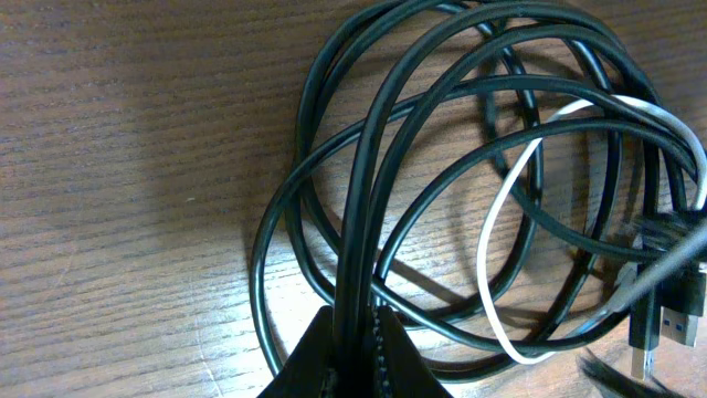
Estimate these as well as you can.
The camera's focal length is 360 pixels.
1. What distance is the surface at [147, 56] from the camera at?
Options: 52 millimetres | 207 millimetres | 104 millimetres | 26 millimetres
104 millimetres
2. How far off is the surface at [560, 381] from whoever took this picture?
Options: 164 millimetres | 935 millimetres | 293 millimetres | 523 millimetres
164 millimetres
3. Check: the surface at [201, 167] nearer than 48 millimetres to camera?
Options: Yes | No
No
